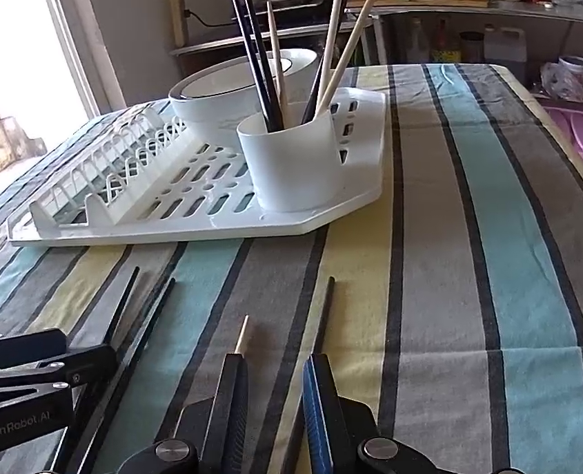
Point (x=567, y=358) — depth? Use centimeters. About 17.1 cm
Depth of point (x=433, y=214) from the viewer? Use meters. About 0.287 m
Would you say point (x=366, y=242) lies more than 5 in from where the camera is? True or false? True
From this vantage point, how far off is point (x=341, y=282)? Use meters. About 0.250 m
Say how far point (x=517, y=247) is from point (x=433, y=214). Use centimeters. About 6.6 cm
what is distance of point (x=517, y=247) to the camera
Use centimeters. About 24.2 cm
